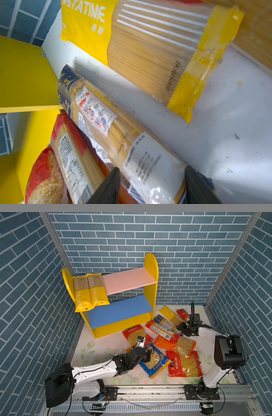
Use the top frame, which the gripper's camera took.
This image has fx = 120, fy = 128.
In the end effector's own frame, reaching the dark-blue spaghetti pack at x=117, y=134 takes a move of three centimetres left, two centimetres up and three centimetres forward.
